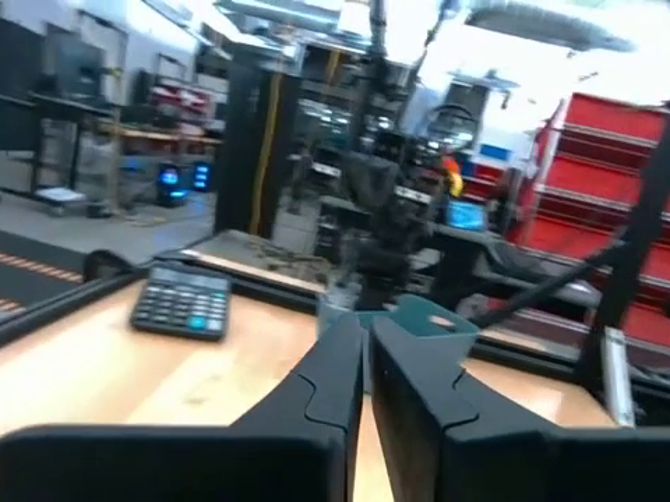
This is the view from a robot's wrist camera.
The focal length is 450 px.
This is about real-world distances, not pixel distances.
**Tell me the distance between the spot at pixel (472, 293) and the spot at pixel (13, 27). Roughly is fine. Answer in a sentence.**
I'd say 4.8 m.

**Tell me the distance between the spot at pixel (585, 149) and the spot at pixel (172, 173). Roughly is fine. Answer in a sentence.**
I'd say 3.9 m.

**Tell me the distance between the spot at pixel (358, 247) and the spot at pixel (115, 349). Roughly is fine. Answer in a sentence.**
I'd say 0.4 m.

**Depth to the spot at pixel (172, 173), please. Roughly is fine. Answer in a sentence.**
I'd say 4.7 m.

**how about the spot at pixel (515, 131), is it farther than 8 m from the camera**
no

**How far does the camera sit from the spot at pixel (472, 293)? Roughly is fine. Tell me briefly.**
Roughly 1.2 m.

